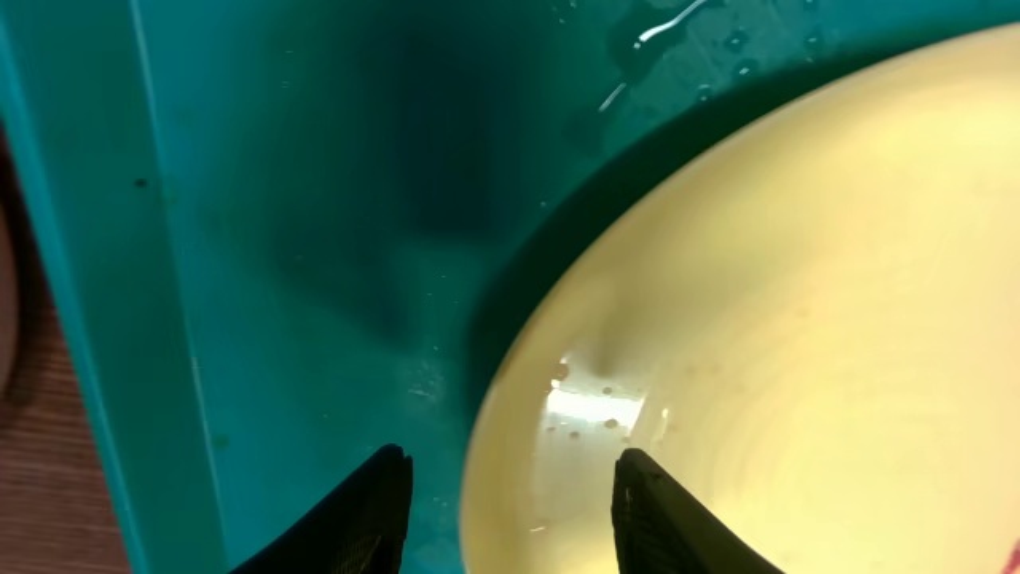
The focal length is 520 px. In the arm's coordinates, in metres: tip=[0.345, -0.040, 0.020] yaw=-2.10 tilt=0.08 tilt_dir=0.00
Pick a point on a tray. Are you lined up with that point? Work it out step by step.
Tray: at (287, 239)
Going straight down, the gripper lands at: (512, 406)
Error right in the image: about -0.047 m
Error up in the image: about 0.035 m
Image right, in the arm's axes = (cos(yaw), sin(yaw)) = (cos(-2.10), sin(-2.10)) = (-0.505, -0.863)
Image up, in the arm's axes = (-sin(yaw), cos(yaw)) = (0.863, -0.505)
Move = error right * image right + error up * image up = -0.047 * (-0.505, -0.863) + 0.035 * (0.863, -0.505) = (0.054, 0.023) m
Target = tip + move = (0.345, -0.040) + (0.054, 0.023) = (0.399, -0.017) m
Distance to move = sqrt(0.054^2 + 0.023^2) = 0.059 m
Lined up (within 0.02 m)? 0.059 >= 0.02, so no
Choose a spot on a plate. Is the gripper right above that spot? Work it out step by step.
Plate: at (765, 319)
Going straight down, the gripper lands at: (512, 406)
Error right in the image: about 0.052 m
Error up in the image: about 0.021 m
Image right, in the arm's axes = (cos(yaw), sin(yaw)) = (cos(-2.10), sin(-2.10)) = (-0.505, -0.863)
Image up, in the arm's axes = (-sin(yaw), cos(yaw)) = (0.863, -0.505)
Move = error right * image right + error up * image up = 0.052 * (-0.505, -0.863) + 0.021 * (0.863, -0.505) = (-0.008, -0.055) m
Target = tip + move = (0.345, -0.040) + (-0.008, -0.055) = (0.337, -0.095) m
Distance to move = sqrt((-0.008)^2 + (-0.055)^2) = 0.056 m
Lined up (within 0.02 m)? 0.056 >= 0.02, so no
